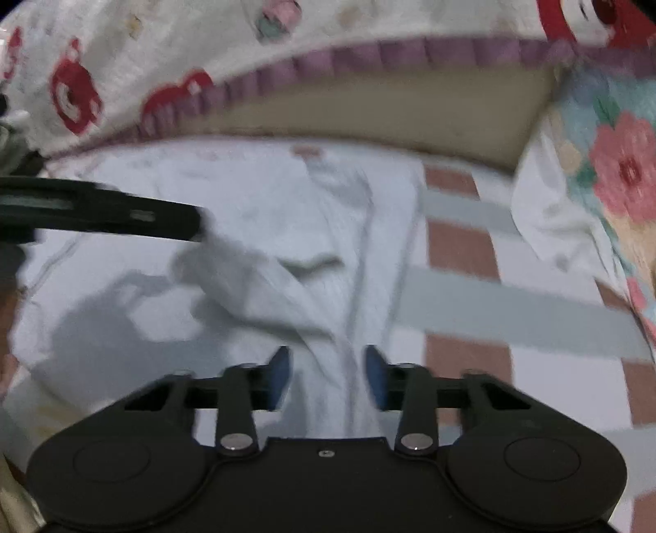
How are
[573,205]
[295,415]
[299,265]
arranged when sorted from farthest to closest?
[573,205] > [299,265] > [295,415]

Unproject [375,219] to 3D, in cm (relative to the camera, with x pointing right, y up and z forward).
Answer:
(5.1, 6.7, 30.7)

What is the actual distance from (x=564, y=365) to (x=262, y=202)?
34.1 centimetres

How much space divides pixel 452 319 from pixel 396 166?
242 millimetres

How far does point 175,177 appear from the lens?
0.38 meters

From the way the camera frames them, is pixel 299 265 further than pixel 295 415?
Yes

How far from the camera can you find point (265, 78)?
0.37 meters

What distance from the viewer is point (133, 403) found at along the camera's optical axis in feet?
0.22

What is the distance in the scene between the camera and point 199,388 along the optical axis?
83 mm

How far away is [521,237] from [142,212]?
1.148 feet

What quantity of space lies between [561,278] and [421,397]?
28.6cm

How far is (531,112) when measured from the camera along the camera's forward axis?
1.021 ft

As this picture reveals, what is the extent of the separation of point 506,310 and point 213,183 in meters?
0.37

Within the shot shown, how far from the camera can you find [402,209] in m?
0.32

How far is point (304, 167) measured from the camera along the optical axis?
37.8cm

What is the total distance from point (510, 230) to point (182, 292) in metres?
0.34

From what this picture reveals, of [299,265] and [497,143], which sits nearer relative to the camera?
[299,265]

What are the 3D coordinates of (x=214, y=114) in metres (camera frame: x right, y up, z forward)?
(-0.188, 0.287, 0.432)

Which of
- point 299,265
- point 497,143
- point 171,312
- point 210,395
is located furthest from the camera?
point 497,143

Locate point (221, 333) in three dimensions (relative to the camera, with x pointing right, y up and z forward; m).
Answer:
(-0.077, -0.036, 0.213)

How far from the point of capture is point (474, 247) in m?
0.28

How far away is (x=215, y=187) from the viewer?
1.167 ft

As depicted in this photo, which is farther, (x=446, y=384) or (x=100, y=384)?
(x=100, y=384)
